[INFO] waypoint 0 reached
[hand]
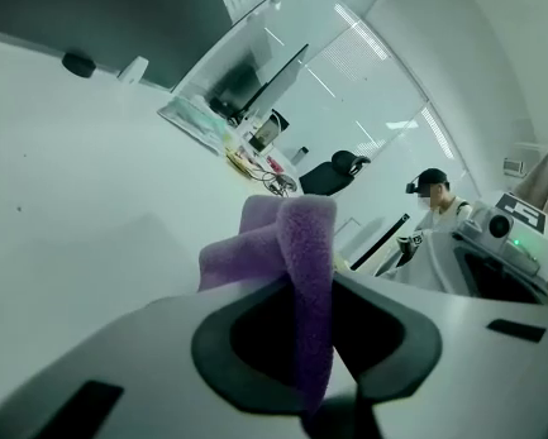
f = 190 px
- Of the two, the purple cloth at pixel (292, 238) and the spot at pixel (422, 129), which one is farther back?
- The spot at pixel (422, 129).
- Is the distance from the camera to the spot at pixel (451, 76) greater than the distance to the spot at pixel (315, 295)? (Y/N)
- Y.
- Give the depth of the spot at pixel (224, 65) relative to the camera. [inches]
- Approximately 20.9 inches.
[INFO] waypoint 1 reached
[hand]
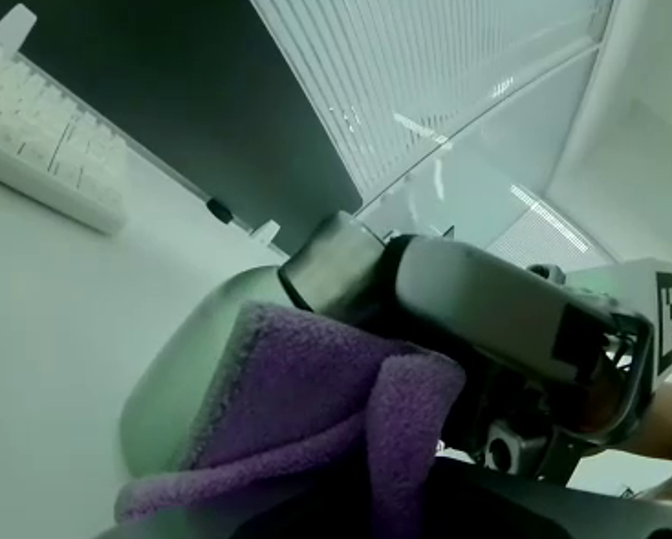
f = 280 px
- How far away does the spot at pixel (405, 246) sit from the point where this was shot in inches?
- Approximately 2.8 inches.
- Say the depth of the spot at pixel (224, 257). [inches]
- Approximately 15.2 inches.
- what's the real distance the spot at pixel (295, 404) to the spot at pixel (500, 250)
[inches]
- Approximately 82.7 inches.
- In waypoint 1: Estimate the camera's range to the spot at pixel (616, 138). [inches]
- Approximately 45.5 inches.
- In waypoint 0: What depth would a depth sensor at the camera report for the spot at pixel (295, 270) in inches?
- Approximately 3.8 inches.
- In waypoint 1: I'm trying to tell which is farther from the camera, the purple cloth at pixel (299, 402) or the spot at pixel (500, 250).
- The spot at pixel (500, 250).
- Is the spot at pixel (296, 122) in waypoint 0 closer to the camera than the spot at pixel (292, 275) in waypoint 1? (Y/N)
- N.
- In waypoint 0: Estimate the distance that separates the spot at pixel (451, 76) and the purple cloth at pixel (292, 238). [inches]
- Approximately 91.3 inches.
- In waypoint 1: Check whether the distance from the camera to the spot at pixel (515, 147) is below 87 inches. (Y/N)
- Y.
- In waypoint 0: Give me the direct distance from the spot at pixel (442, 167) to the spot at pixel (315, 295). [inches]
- Approximately 105.7 inches.
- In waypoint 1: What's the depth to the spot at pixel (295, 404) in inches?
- Approximately 3.5 inches.
